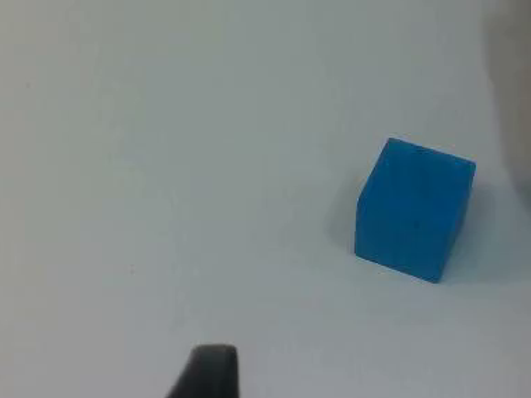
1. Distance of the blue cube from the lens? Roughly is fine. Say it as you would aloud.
Four hundred twenty-nine millimetres.
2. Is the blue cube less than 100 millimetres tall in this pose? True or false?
True.
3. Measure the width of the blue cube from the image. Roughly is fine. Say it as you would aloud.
Fifty-two millimetres.
